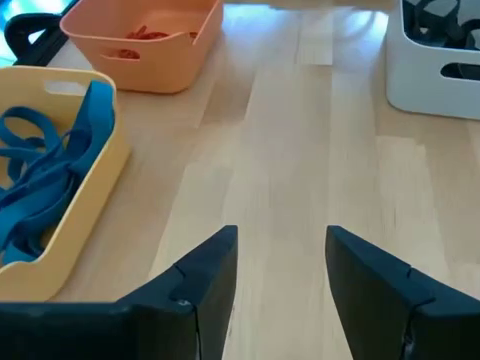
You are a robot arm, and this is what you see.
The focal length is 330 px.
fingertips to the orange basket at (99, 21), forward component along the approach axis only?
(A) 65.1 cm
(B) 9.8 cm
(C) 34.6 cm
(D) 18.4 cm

(C) 34.6 cm

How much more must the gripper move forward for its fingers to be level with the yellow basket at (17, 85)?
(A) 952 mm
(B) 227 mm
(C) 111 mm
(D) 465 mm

(B) 227 mm

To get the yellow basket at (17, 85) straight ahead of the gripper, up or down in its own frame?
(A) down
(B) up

(B) up

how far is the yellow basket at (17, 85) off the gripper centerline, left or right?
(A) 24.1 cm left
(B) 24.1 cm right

(A) 24.1 cm left

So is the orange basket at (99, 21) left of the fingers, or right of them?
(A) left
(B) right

(A) left

